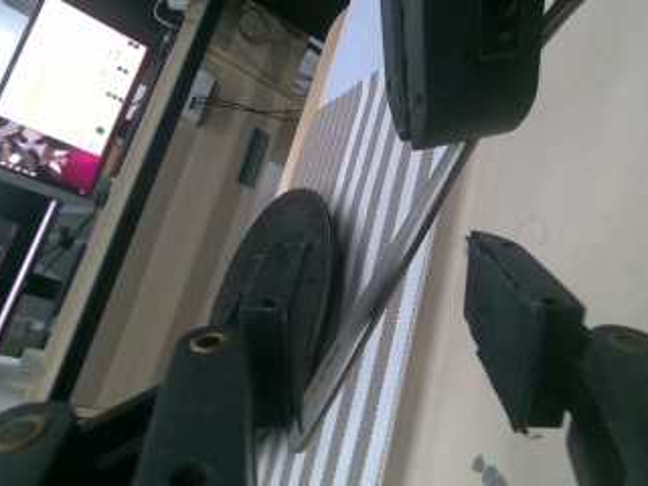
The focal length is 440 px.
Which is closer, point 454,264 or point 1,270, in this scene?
point 454,264

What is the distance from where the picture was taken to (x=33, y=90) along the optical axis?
1472 mm

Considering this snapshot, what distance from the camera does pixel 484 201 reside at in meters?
0.209

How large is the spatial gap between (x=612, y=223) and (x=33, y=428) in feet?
0.569

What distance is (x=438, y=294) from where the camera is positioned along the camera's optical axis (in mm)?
210

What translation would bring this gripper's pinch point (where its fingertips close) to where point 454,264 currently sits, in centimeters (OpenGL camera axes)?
(4.8, -0.4, -9.9)

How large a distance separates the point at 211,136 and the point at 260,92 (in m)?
0.255

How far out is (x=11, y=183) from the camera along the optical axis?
1.470m

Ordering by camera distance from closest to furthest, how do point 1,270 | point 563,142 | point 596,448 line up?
point 596,448, point 563,142, point 1,270

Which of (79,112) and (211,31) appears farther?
(79,112)

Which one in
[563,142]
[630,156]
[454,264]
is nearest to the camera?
[630,156]

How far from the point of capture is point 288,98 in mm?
1616

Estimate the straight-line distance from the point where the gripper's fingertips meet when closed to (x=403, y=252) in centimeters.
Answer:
0.6

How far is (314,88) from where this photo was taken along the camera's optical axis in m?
0.557

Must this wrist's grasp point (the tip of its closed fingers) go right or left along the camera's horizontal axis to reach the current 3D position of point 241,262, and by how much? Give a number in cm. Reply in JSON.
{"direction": "left", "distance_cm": 9.3}

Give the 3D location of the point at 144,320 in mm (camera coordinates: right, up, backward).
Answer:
(-530, -231, -1322)

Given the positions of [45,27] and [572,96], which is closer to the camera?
[572,96]

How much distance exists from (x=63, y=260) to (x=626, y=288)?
191.8cm

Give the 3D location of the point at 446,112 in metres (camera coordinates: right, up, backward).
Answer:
(0.023, 0.024, -0.081)

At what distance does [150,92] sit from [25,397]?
1.064 m

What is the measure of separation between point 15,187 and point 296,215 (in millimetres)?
1530

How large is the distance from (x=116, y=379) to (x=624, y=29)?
139.2 centimetres

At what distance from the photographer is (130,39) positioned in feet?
5.252

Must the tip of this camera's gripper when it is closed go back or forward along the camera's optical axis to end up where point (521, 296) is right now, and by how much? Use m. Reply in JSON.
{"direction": "back", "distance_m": 0.042}

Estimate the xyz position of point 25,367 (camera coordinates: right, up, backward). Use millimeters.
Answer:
(-782, -327, -1179)

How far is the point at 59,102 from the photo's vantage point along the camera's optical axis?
151.0 centimetres

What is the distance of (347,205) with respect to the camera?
0.330 metres
